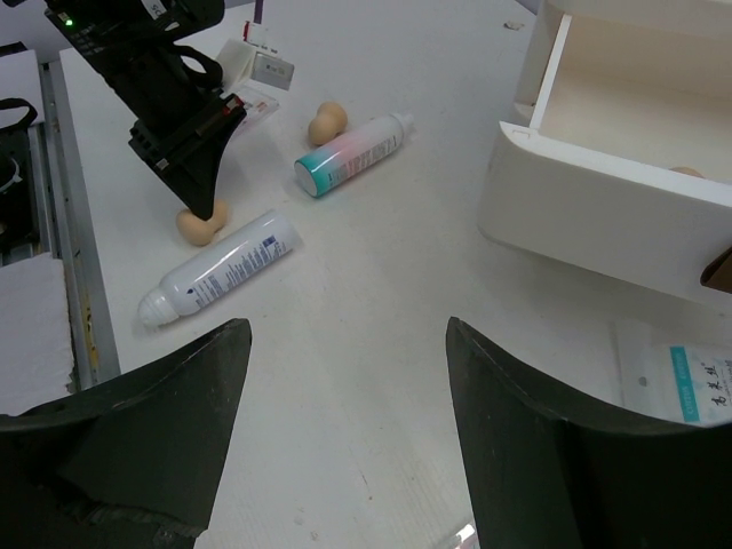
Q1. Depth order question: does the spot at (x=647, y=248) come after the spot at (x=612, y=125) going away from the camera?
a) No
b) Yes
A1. a

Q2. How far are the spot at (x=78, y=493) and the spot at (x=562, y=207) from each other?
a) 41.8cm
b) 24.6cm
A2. b

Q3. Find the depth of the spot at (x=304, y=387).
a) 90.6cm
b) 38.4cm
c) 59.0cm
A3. b

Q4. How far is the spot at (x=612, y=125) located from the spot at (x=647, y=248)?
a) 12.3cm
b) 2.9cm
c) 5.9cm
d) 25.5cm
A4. a

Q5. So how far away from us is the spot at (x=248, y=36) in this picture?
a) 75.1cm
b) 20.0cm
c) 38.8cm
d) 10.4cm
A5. c

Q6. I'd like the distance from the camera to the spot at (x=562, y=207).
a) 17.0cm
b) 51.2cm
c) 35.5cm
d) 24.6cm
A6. d

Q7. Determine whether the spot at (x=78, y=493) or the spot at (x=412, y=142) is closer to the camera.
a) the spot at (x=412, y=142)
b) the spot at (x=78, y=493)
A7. b

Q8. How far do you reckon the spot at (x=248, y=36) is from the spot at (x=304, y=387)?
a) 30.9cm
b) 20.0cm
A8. a

